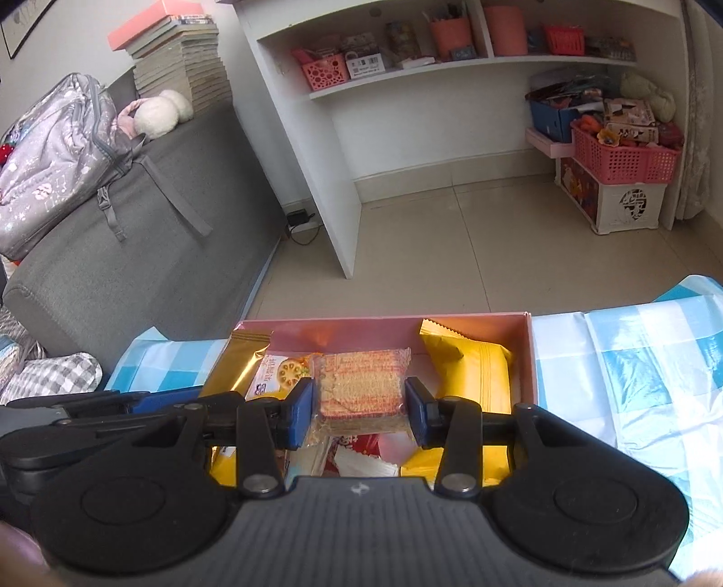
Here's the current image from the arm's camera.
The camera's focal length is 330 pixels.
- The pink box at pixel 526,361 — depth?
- Around 19.5 cm
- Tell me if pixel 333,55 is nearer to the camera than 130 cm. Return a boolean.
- True
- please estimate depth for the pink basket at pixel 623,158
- Around 55.1 cm
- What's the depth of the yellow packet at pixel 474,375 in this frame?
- Around 18.5 cm
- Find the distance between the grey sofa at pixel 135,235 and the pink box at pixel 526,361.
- Around 62.2 cm
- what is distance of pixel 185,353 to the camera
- Around 36.6 cm
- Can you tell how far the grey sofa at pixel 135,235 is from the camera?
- Around 50.6 cm
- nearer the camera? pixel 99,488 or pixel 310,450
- Pixel 99,488
